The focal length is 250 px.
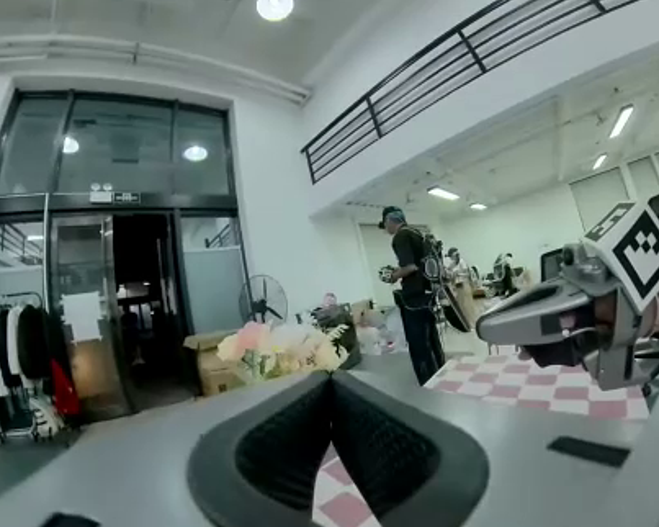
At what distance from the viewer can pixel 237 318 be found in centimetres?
320.0

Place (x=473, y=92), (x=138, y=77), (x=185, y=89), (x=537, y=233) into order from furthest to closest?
(x=537, y=233), (x=185, y=89), (x=138, y=77), (x=473, y=92)

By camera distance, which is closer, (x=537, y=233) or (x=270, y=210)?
(x=270, y=210)

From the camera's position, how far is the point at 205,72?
2.930 m

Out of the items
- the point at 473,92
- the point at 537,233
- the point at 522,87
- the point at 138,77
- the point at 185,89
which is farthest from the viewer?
the point at 537,233

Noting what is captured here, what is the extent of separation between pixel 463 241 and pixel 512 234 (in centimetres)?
110.5

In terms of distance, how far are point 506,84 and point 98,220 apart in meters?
4.644

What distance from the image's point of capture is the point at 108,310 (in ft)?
7.219

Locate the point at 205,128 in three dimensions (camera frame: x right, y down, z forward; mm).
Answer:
(-1976, -2131, 3352)

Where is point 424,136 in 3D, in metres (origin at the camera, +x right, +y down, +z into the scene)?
(1.087, -1.440, 2.511)

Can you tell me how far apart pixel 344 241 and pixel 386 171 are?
167.2 cm

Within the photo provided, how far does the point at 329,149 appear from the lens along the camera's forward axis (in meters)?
3.763

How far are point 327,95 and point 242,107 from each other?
1.451m

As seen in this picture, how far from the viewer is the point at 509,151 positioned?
313.6cm

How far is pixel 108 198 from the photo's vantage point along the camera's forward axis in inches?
89.94

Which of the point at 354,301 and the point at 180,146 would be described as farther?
the point at 354,301

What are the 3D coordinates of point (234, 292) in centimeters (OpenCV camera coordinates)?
(-129.6, 39.9, 324.9)

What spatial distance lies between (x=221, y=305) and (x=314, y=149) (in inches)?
115.11

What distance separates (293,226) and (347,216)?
50.77 inches

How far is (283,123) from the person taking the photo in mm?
3977

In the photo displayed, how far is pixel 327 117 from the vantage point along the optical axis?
146.86 inches

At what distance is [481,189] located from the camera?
4.589 metres

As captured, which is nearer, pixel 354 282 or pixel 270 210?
pixel 270 210
